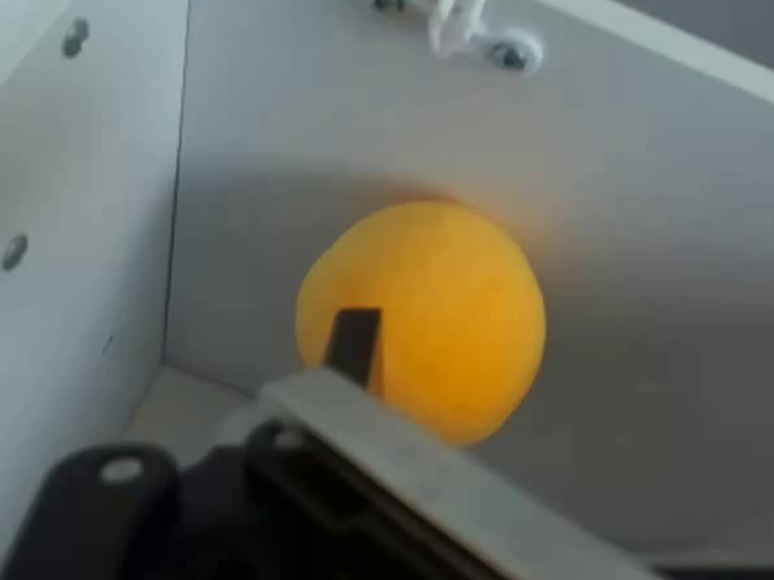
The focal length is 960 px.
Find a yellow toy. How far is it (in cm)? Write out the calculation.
Location: (459, 322)
Edges: (324, 252), (539, 368)
Span in the image = sqrt((539 - 324)^2 + (368 - 252)^2) = 244 px
Actual span ≈ 6.4 cm
Depth = focal length * actual span / span in the image = 960 * 6.4 / 244 = 25.2 cm
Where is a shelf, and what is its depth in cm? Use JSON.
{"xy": [696, 255], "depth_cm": 25.3}
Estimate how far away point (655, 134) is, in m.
0.22
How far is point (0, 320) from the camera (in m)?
0.20
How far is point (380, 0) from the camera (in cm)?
21.1
